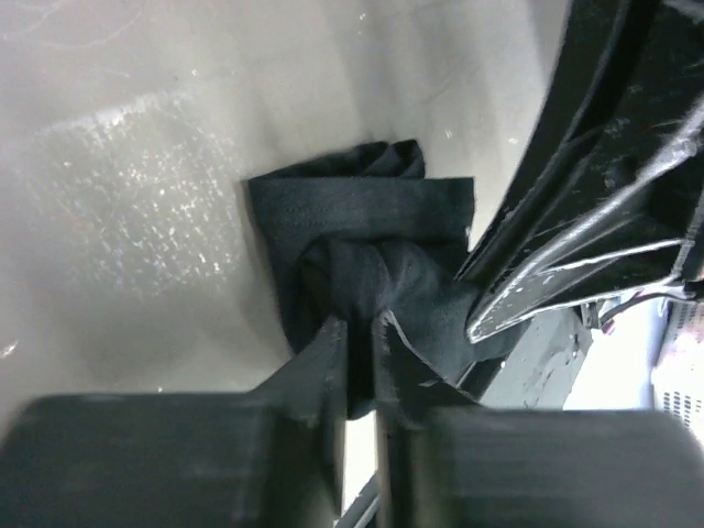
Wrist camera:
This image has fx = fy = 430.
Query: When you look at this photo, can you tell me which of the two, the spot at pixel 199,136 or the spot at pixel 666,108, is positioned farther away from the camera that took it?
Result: The spot at pixel 199,136.
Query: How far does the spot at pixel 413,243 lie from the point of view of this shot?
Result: Approximately 163 millimeters.
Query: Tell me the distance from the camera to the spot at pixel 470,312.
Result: Approximately 161 millimeters.
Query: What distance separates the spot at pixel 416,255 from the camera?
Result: Approximately 156 millimeters.
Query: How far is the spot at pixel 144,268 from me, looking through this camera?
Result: Approximately 124 millimeters.
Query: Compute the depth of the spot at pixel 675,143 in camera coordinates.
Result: Approximately 110 millimeters.
